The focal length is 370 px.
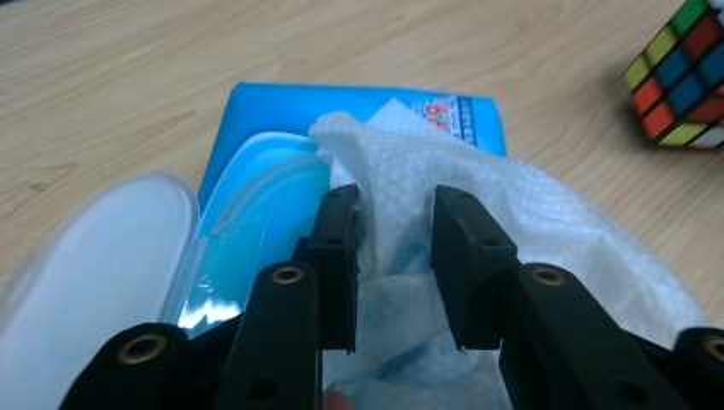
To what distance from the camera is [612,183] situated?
0.209 metres

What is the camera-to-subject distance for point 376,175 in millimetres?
102

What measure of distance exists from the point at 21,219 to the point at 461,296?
23.1 centimetres

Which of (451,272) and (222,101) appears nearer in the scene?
(451,272)

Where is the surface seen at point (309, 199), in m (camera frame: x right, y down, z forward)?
(-0.015, -0.002, 0.114)

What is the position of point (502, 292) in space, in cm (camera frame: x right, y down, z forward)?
(2.8, 1.8, 7.3)

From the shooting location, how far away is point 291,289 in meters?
0.067

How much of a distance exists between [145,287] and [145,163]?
0.132m

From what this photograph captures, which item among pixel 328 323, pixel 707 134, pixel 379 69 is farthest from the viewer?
pixel 379 69

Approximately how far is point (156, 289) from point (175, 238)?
0.016m

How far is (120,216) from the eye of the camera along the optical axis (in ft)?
0.405

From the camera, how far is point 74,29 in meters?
0.278

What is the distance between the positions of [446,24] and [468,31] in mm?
18

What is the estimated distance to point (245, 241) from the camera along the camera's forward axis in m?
0.109

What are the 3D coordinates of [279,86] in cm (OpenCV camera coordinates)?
(-3.4, -5.0, 15.7)

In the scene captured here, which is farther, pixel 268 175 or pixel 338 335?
pixel 268 175

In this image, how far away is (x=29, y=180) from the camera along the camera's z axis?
0.206 metres

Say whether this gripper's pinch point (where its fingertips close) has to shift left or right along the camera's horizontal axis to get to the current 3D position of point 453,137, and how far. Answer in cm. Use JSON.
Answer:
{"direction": "right", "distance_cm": 2.2}

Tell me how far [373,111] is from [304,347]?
0.353ft

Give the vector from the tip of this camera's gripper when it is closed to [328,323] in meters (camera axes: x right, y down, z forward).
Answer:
(-0.017, 0.019, -0.034)

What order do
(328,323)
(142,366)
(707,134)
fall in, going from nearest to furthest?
(142,366)
(328,323)
(707,134)

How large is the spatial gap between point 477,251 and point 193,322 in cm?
7.4

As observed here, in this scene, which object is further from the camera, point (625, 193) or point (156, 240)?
point (625, 193)

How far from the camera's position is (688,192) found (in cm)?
20.6

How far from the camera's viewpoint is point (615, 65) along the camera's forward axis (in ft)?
0.860

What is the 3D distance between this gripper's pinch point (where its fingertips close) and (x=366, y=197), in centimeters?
1.5

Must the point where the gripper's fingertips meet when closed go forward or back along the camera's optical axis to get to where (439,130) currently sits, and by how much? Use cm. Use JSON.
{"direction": "forward", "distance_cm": 2.3}
